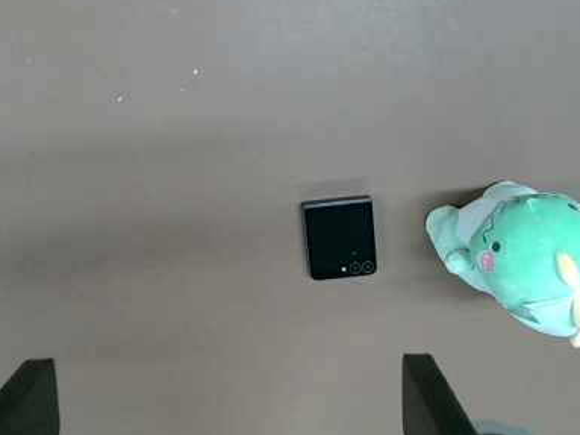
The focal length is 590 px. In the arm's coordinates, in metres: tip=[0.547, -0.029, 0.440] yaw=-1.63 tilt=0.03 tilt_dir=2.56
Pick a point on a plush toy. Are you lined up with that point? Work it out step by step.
Plush toy: at (532, 259)
Spot straight below the gripper: (260, 150)
Error right in the image ≈ 0.207 m
Error up in the image ≈ -0.062 m
Image right, in the arm's axes = (cos(yaw), sin(yaw)) = (cos(-1.63), sin(-1.63)) = (-0.059, -0.998)
Image up, in the arm's axes = (-sin(yaw), cos(yaw)) = (0.998, -0.059)
Move = error right * image right + error up * image up = 0.207 * (-0.059, -0.998) + (-0.062) * (0.998, -0.059) = (-0.074, -0.203) m
New position = tip + move = (0.547, -0.029) + (-0.074, -0.203) = (0.473, -0.232) m
Distance to move = sqrt((-0.074)^2 + (-0.203)^2) = 0.216 m
Lined up (within 0.02 m)? 0.216 >= 0.02, so no
